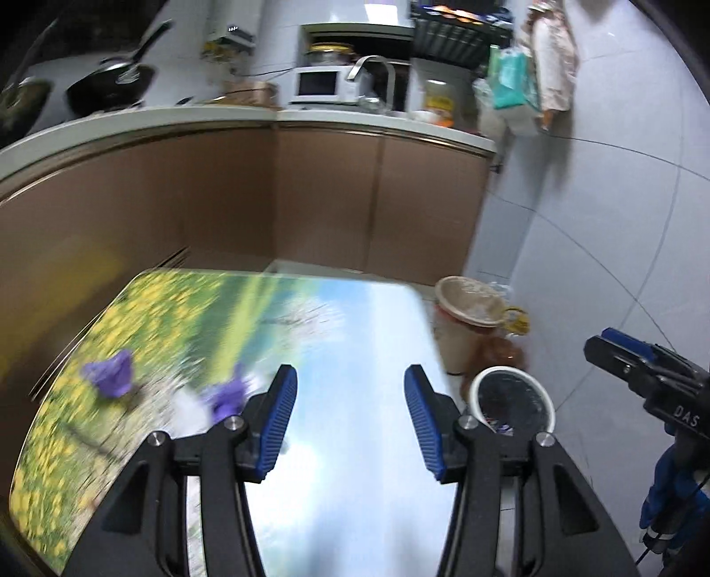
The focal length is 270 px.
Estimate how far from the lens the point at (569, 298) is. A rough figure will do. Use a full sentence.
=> In camera coordinates, the point at (569, 298) has a depth of 56 cm.
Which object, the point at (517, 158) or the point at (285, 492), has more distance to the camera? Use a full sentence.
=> Comparing the point at (517, 158) with the point at (285, 492), the object at greater depth is the point at (517, 158).
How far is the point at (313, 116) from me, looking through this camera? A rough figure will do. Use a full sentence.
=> Relative to the camera, the point at (313, 116) sits at a depth of 90 cm.
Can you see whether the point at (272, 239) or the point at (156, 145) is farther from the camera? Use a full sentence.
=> Comparing the point at (272, 239) with the point at (156, 145), the object at greater depth is the point at (272, 239).
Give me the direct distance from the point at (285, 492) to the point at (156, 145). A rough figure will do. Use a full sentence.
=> The segment joining the point at (285, 492) and the point at (156, 145) has a length of 68 cm.
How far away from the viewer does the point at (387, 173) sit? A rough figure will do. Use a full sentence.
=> In camera coordinates, the point at (387, 173) has a depth of 100 cm.
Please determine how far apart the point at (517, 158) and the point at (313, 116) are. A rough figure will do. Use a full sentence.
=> Between the point at (517, 158) and the point at (313, 116), the distance is 78 cm.
